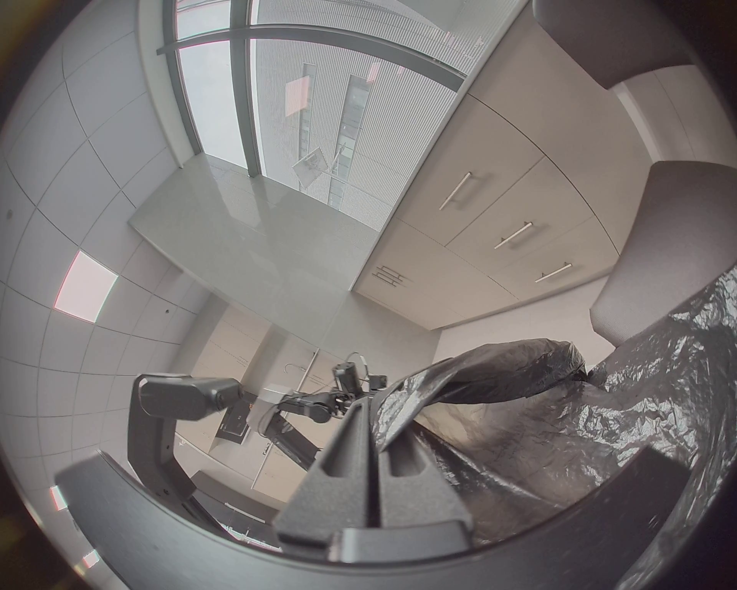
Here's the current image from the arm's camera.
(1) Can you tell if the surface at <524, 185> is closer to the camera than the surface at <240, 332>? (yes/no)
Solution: yes
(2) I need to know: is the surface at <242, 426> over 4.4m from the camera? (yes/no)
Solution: no
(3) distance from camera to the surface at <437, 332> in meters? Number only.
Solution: 1.46
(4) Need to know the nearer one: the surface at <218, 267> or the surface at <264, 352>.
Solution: surface at <218, 267>
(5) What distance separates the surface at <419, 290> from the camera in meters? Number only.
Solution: 1.04
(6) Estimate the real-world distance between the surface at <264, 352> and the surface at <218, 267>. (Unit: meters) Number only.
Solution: 1.78
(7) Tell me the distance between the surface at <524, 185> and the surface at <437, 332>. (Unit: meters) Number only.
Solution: 1.22
